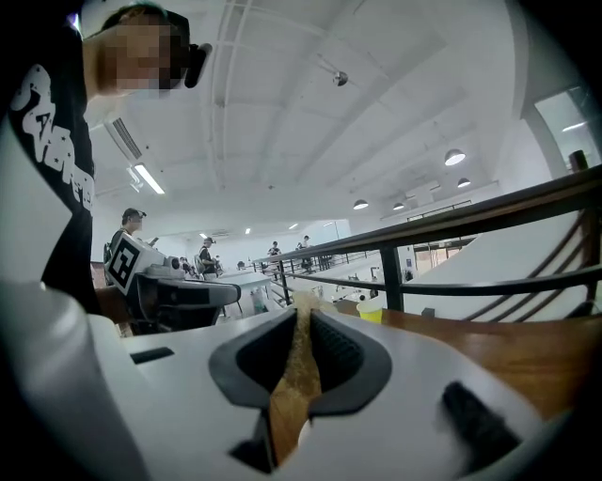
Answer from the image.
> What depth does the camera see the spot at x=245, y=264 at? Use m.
around 4.845 m
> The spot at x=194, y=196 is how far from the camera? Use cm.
around 342.0 cm
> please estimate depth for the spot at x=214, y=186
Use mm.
around 3450 mm
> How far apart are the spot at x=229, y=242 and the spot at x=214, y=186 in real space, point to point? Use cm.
around 201.2 cm
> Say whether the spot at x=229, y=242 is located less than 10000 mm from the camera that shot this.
yes
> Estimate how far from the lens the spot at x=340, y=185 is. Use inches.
around 194.5 in
